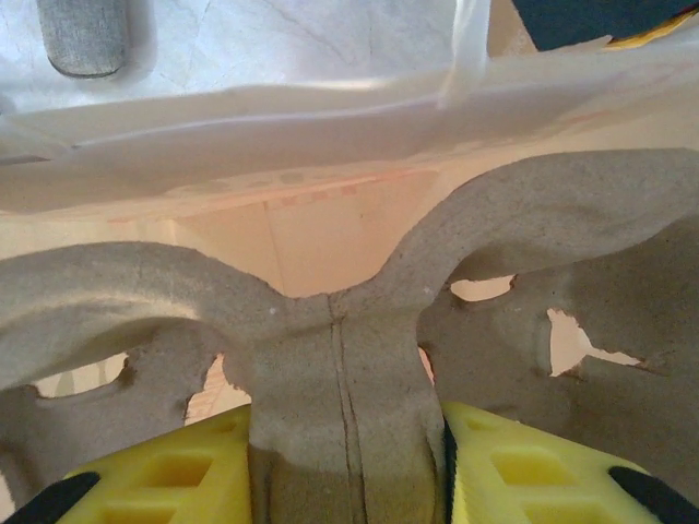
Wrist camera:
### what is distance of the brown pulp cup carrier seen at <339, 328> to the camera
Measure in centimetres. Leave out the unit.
7.7

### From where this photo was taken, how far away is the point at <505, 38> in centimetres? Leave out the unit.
33.2

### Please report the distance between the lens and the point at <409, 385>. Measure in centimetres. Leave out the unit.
7.4

